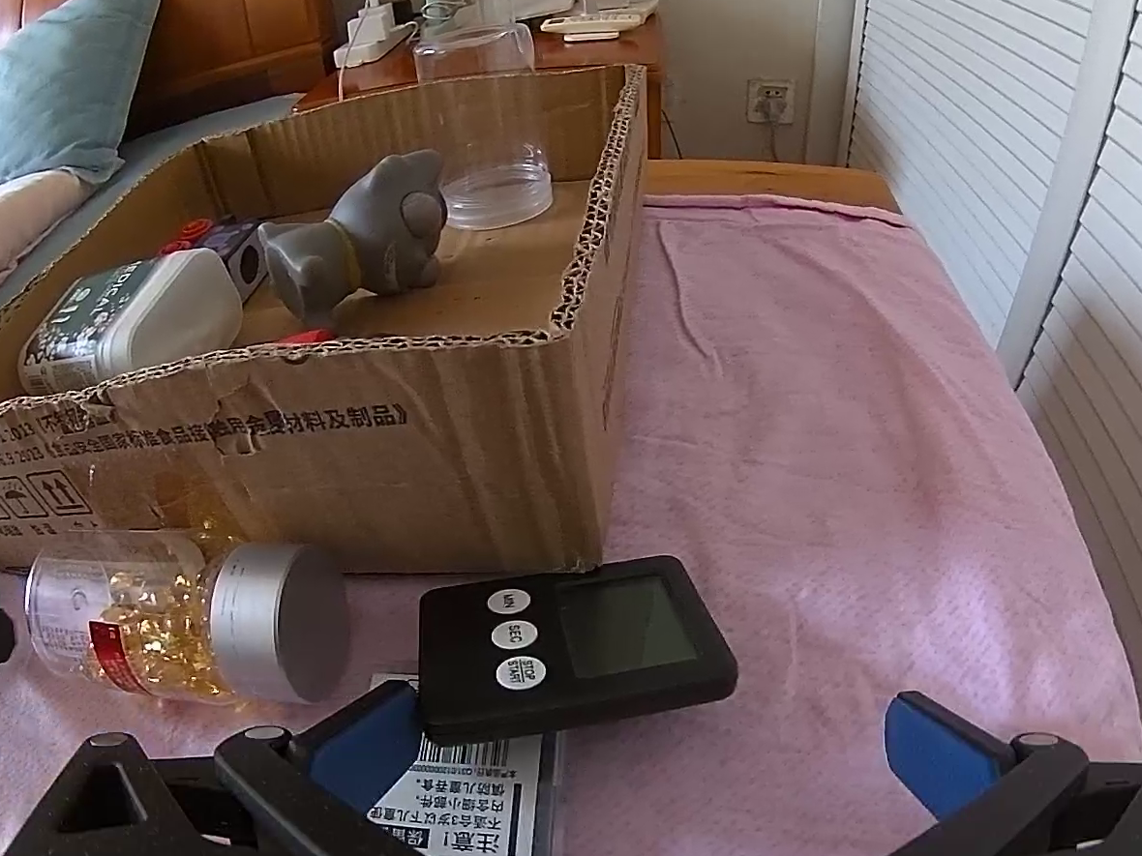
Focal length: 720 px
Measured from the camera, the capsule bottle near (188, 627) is 14.5 cm away.
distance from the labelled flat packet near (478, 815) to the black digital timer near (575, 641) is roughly 4.4 cm
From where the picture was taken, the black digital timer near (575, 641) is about 15.5 cm away.
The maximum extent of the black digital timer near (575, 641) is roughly 6.6 cm.
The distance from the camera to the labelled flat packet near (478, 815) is 14.2 cm.
